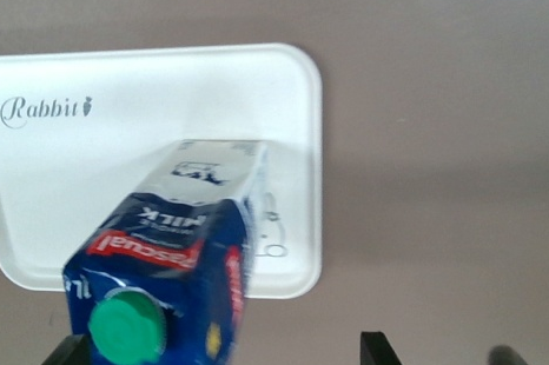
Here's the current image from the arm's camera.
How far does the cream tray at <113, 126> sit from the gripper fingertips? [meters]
It's 0.262 m.

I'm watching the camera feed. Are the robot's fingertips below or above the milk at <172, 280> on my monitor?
In the image, the robot's fingertips are below the milk at <172, 280>.

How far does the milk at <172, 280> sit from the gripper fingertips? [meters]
It's 0.040 m.

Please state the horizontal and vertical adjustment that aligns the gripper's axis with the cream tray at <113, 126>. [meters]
Move 0.106 m left and 0.074 m up.

